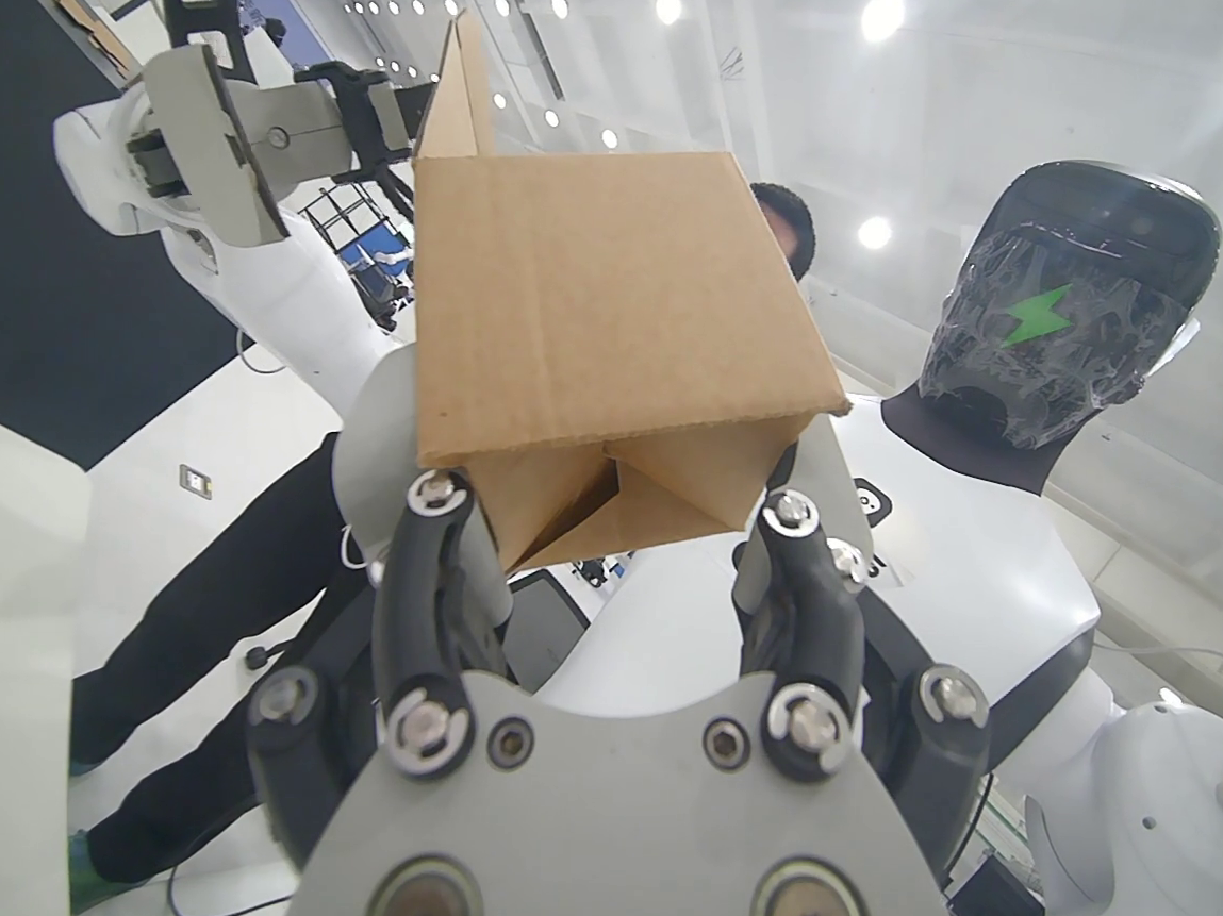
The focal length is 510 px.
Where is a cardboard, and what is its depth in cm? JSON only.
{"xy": [622, 359], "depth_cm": 10.2}
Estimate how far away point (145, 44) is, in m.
1.585
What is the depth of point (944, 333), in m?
0.419
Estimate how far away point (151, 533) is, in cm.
136.0
